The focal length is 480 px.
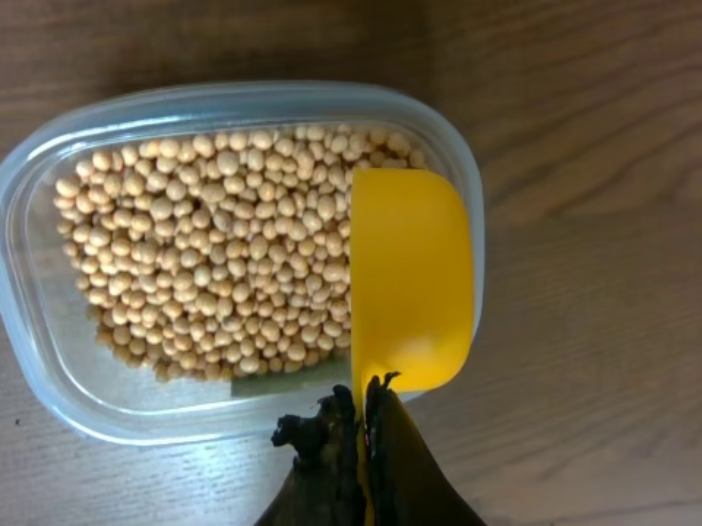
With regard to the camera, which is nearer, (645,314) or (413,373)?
(413,373)

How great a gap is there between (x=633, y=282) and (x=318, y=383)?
0.206m

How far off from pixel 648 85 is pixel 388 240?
217 mm

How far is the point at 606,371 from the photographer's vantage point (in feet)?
0.976

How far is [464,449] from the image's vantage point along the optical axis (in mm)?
294

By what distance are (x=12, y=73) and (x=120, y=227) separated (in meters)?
0.087

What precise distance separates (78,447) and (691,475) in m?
0.404

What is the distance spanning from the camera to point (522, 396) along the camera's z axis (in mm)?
290

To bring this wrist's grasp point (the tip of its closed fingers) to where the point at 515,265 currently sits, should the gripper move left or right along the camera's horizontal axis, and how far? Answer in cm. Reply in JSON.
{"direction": "right", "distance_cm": 9.1}

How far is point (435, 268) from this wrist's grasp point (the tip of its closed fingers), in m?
0.041

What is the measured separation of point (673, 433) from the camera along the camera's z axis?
32.5 centimetres

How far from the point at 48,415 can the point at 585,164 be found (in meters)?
0.305

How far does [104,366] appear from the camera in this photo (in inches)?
6.94

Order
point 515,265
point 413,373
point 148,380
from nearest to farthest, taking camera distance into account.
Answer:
point 413,373, point 148,380, point 515,265

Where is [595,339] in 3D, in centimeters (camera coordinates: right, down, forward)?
(14.8, 4.6, 28.7)

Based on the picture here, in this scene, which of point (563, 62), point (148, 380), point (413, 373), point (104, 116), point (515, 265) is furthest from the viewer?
point (515, 265)

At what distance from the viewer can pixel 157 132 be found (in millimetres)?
148

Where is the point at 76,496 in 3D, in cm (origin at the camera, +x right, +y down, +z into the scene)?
(-14.8, 12.6, 25.3)

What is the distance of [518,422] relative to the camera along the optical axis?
0.972 ft

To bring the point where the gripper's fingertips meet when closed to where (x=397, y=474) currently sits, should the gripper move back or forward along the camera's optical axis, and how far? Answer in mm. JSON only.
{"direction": "back", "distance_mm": 30}

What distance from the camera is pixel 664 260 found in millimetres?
280

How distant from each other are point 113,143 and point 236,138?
0.125ft

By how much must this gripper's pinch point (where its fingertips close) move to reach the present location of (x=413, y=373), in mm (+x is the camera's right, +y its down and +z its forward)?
(15, -10, 12)

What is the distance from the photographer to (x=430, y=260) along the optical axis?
4.21 inches

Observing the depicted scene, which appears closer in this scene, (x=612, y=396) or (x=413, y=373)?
(x=413, y=373)

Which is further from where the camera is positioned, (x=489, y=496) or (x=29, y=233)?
(x=489, y=496)

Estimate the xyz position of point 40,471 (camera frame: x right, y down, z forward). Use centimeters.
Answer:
(-16.2, 10.9, 24.4)
